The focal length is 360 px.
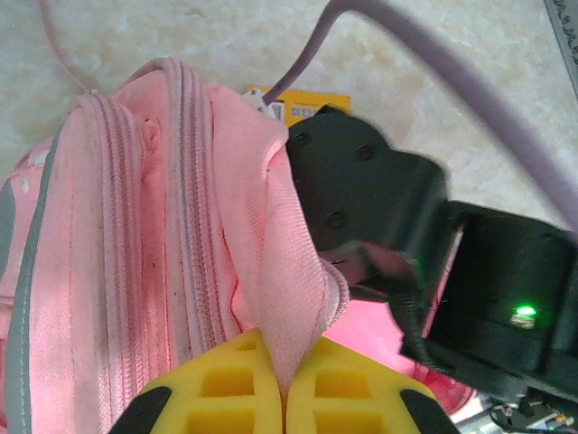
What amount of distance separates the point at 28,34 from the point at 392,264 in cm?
52.8

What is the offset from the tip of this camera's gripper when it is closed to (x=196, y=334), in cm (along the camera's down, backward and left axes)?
(-0.1, -1.1, 2.6)

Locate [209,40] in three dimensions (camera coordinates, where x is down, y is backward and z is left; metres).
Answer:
(-0.244, -0.481, 0.099)

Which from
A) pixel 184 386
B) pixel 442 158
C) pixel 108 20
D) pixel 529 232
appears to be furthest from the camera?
pixel 442 158

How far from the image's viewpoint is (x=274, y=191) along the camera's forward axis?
0.089 m

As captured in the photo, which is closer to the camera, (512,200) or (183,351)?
(183,351)

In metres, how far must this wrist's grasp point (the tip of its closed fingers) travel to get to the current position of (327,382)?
0.023

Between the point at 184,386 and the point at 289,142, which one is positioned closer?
the point at 184,386

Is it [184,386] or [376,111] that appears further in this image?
[376,111]

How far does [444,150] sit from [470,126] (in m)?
0.065

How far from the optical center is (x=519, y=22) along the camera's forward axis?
597 mm

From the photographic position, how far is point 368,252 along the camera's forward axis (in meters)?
0.126

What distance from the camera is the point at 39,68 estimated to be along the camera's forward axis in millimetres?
432

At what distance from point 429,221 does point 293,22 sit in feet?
1.598

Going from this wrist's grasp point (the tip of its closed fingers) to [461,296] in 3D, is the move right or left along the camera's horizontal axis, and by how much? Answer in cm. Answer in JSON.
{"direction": "right", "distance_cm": 8.0}

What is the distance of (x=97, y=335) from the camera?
105mm

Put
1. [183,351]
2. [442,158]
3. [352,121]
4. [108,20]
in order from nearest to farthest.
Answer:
[183,351]
[352,121]
[108,20]
[442,158]

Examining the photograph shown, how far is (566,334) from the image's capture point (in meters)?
0.143

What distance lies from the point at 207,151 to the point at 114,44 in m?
0.445

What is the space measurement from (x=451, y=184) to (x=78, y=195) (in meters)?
0.527

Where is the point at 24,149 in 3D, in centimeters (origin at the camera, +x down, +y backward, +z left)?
(-8.4, -41.7, 30.7)

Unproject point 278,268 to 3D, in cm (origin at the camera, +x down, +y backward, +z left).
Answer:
(1.1, -8.0, 0.1)

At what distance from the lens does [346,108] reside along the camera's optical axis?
1.623ft

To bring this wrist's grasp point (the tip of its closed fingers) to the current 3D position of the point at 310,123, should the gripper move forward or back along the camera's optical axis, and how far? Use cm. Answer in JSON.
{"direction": "forward", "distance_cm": 4.5}

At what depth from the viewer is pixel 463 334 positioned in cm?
15.4

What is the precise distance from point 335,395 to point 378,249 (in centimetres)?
5.4

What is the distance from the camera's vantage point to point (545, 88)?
0.591m
